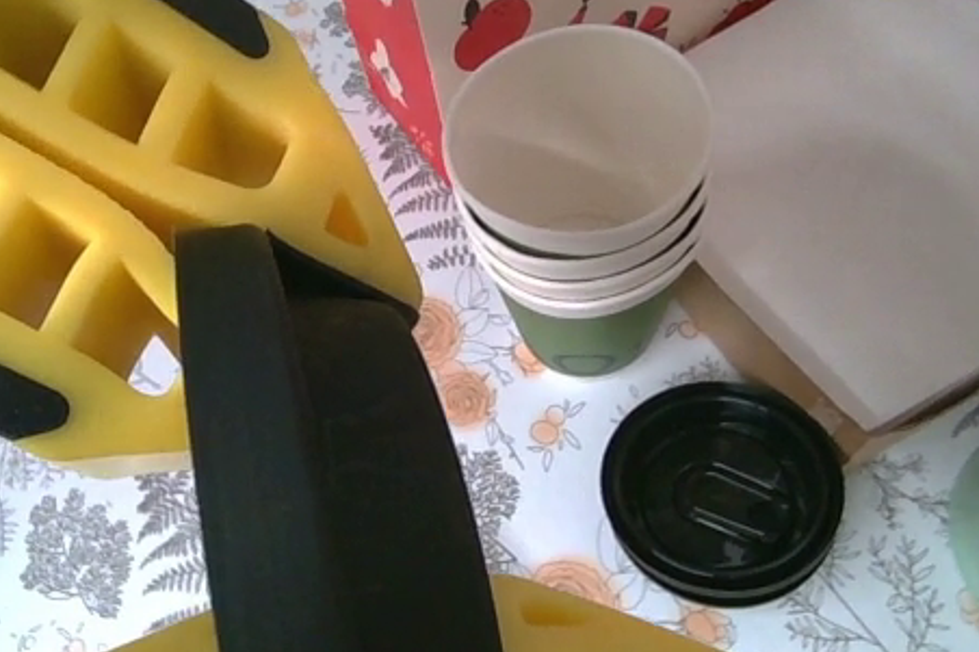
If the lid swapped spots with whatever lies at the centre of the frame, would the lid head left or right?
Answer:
Left
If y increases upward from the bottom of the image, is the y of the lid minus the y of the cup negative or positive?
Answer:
Negative
